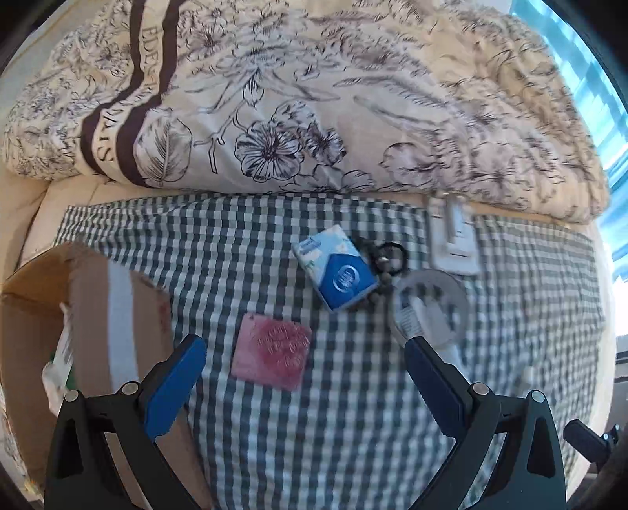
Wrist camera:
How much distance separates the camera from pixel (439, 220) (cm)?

The distance from the camera to pixel (439, 220) is 25.3 cm.

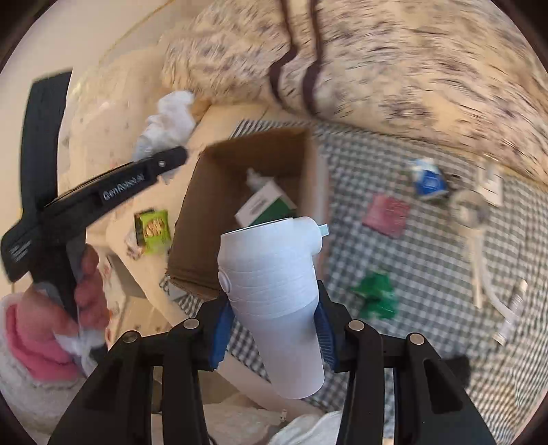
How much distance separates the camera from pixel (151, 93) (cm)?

The distance from the camera to pixel (151, 93) is 72.8 cm.

